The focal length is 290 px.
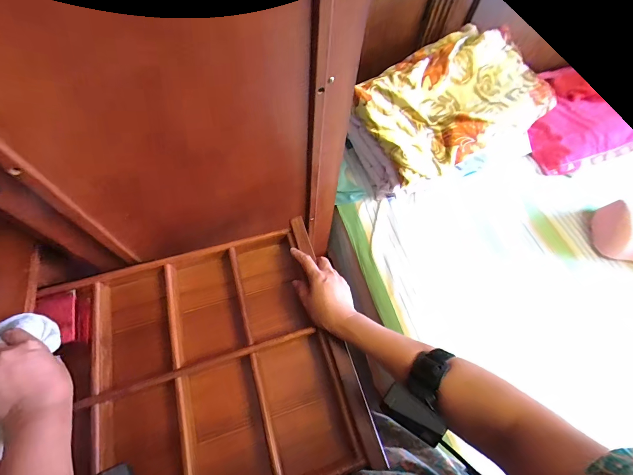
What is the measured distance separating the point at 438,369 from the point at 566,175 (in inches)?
42.20

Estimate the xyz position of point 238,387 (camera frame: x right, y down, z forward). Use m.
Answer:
(-0.122, 0.234, 0.461)

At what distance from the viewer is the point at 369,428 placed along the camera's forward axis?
40.4 centimetres

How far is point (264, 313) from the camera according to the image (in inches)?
21.21

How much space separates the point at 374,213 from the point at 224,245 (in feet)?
1.764

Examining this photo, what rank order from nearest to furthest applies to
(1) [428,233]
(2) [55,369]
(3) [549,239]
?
(2) [55,369], (3) [549,239], (1) [428,233]

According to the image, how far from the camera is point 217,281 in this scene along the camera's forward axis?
1.821 ft

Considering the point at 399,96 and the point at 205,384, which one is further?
the point at 399,96

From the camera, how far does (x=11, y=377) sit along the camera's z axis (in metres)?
0.334

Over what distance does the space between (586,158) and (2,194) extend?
5.068ft

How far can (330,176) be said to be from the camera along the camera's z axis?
0.607 meters

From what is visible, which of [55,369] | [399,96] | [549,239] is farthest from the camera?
[549,239]

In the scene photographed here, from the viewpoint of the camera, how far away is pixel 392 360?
37.6 cm

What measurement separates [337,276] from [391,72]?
65.2 cm

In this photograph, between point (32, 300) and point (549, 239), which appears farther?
point (549, 239)

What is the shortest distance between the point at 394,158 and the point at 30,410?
2.682 feet

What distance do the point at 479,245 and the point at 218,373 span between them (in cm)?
95.6

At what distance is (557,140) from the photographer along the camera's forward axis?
1007 millimetres

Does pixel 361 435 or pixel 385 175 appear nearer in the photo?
pixel 361 435

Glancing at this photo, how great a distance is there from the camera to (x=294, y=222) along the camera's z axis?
0.548m

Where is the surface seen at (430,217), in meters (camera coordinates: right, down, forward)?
(0.427, -0.073, 1.104)

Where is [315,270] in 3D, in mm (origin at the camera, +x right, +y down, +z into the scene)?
(-2, 52, 470)

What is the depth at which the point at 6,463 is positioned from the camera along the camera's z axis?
0.295 m
